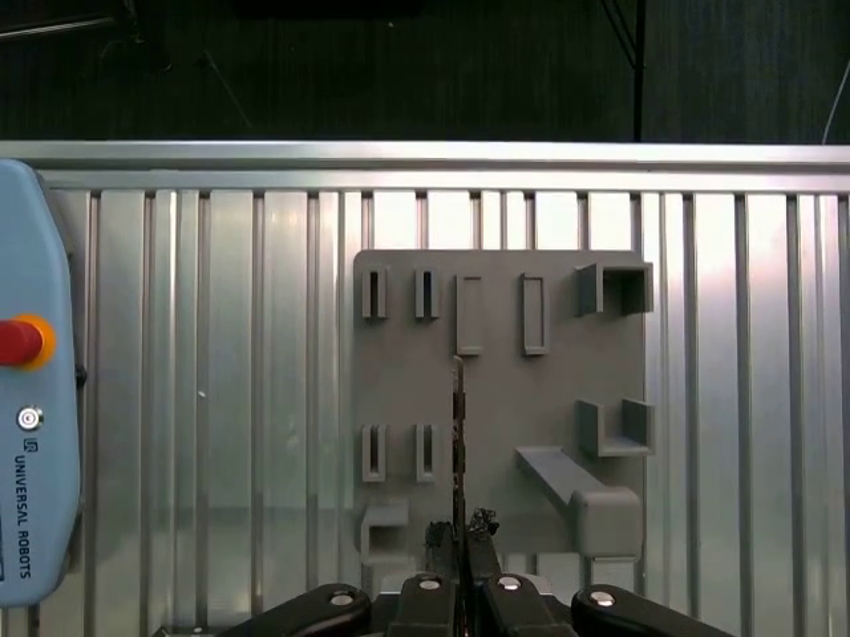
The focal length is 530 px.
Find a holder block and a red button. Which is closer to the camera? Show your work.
Holder block: at (505, 400), depth ≈ 37.3 cm
Red button: at (19, 343), depth ≈ 32.1 cm
Comparison: 32.1 < 37.3
Closer: red button
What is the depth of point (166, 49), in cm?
118.3
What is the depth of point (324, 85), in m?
1.188
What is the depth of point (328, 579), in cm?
37.5
